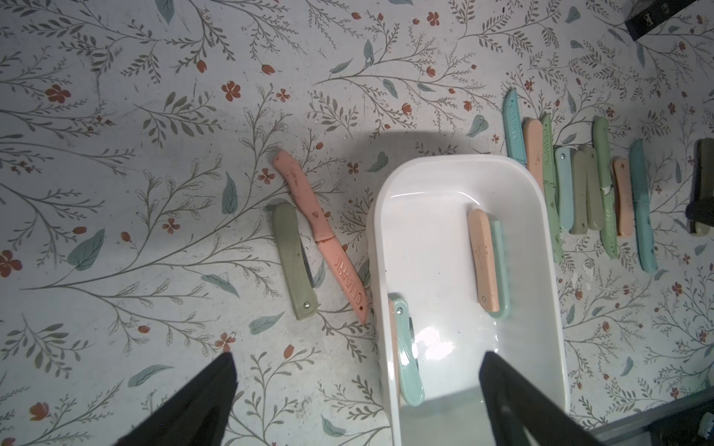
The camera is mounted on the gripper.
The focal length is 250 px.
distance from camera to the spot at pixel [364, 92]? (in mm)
263 mm
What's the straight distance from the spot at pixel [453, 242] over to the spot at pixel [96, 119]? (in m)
0.341 m
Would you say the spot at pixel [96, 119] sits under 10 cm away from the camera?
No
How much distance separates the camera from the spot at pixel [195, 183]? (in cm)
21.9 cm
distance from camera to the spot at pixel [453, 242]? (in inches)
10.7 in
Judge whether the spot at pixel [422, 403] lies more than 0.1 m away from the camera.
Yes
